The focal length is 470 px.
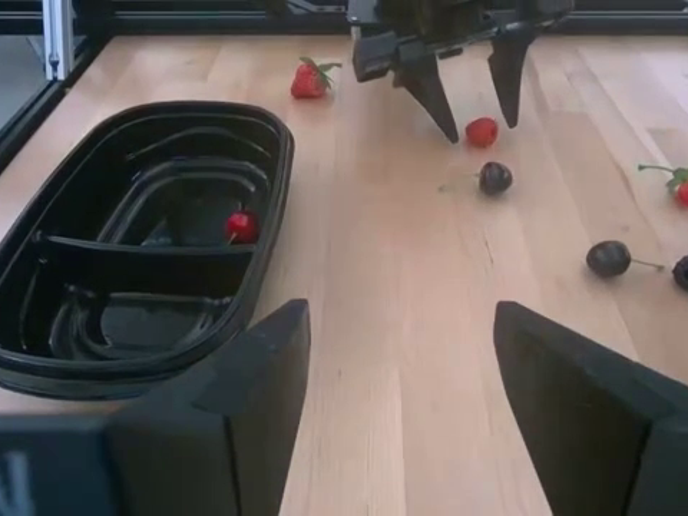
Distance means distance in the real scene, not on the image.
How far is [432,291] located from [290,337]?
227mm

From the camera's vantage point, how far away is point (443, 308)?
297 mm

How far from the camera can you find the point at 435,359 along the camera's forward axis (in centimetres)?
27.3

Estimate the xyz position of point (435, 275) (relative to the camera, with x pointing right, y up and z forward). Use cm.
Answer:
(6.2, -1.2, 31.4)

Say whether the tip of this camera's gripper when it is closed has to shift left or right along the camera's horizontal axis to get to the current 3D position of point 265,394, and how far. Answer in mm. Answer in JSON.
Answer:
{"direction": "left", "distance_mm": 27}

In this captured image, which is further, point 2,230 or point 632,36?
point 632,36

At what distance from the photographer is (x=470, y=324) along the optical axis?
288mm

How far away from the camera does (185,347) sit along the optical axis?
0.226 metres

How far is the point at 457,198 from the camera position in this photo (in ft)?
1.197

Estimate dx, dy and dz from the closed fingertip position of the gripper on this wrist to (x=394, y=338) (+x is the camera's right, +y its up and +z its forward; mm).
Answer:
(18, -31, 174)

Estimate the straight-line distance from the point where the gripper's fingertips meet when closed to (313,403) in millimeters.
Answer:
164

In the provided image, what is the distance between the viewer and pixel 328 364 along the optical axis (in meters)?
0.274

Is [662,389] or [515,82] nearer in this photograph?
[662,389]

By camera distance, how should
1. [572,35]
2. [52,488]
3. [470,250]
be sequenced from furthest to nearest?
1. [572,35]
2. [470,250]
3. [52,488]

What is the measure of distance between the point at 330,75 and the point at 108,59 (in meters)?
0.265

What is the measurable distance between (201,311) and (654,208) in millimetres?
342

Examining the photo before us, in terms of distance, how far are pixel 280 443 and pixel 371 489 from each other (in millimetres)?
159

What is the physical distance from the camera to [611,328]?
0.282 meters

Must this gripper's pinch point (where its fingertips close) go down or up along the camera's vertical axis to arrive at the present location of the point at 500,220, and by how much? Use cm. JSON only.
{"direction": "up", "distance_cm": 4.8}

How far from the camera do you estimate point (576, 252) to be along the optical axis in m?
0.324

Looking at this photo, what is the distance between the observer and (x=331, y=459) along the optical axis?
0.238 m

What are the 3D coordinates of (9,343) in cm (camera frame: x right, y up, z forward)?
(-17.0, -4.4, 24.0)

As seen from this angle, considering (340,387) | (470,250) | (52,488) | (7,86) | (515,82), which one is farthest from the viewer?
(7,86)

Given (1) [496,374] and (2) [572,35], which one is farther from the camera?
(2) [572,35]

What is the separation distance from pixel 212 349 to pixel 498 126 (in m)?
0.332

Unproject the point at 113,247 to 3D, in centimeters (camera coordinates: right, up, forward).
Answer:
(-13.7, 0.6, 28.1)

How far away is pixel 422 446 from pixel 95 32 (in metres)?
0.609
